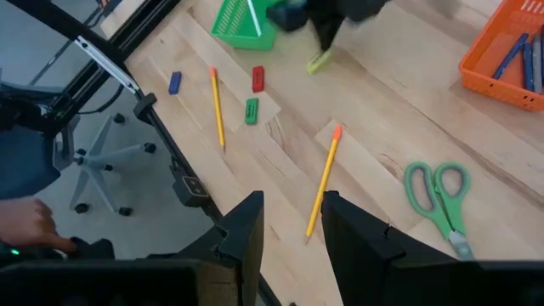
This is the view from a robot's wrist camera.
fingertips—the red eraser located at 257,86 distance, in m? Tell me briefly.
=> About 0.417 m from the red eraser located at 257,86.
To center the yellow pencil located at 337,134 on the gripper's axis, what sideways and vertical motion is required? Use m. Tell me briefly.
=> You'd move 0.091 m to the right and 0.064 m down.
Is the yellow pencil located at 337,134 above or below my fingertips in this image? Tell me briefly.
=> The yellow pencil located at 337,134 appears above the fingertips in the image.
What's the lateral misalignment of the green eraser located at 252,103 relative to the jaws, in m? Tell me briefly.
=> 0.044 m to the left, approximately.
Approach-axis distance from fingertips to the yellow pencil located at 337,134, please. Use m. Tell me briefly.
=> I'd say 0.312 m.
